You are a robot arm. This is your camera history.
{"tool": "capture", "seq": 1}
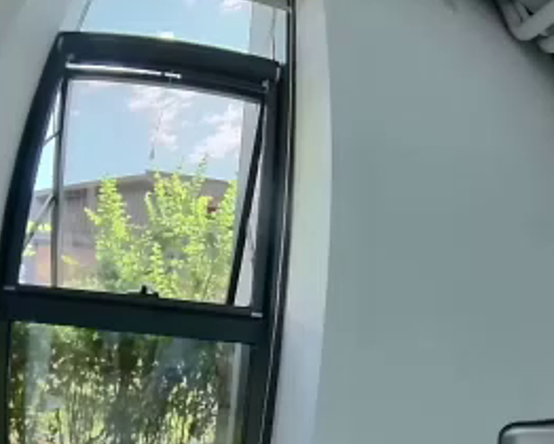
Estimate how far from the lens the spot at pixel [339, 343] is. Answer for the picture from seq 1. 61.7 cm
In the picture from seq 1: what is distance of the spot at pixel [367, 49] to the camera 87.4 cm
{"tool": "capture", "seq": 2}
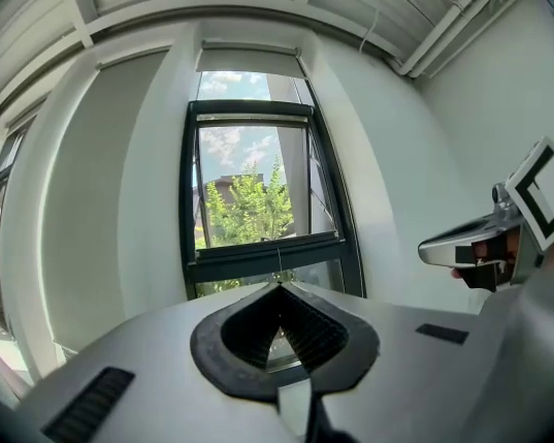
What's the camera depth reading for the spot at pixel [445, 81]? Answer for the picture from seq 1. 93.9 cm
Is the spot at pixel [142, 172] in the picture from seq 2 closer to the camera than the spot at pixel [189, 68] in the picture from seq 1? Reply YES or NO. YES
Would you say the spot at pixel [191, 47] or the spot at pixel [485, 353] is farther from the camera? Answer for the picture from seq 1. the spot at pixel [191, 47]
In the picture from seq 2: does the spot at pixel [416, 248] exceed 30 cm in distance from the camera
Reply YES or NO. YES
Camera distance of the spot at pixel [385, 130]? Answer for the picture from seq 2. 55.5 cm
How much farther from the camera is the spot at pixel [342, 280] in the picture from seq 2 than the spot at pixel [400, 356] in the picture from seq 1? 15.3 cm
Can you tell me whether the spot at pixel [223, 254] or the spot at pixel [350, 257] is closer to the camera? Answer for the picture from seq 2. the spot at pixel [223, 254]
